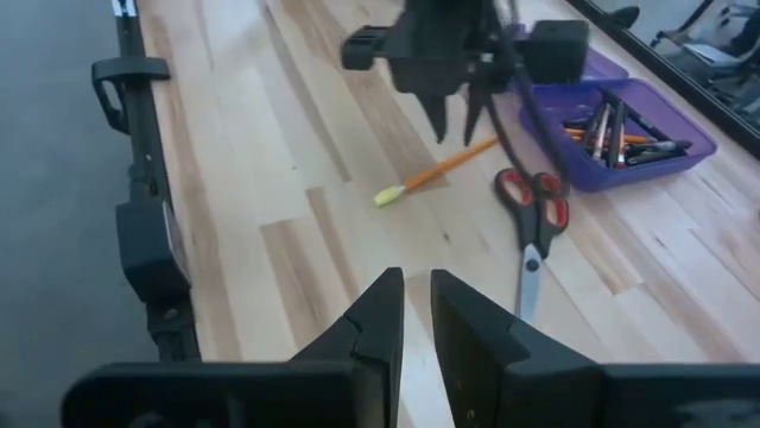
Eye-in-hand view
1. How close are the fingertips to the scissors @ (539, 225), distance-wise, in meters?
0.270 m.
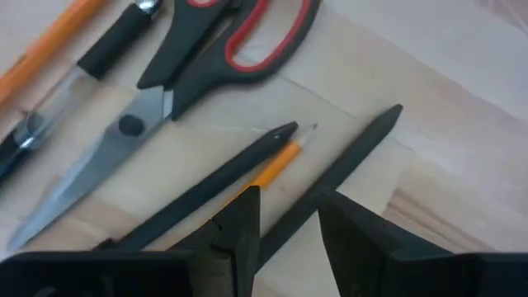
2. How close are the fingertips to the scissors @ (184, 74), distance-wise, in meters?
0.074 m.
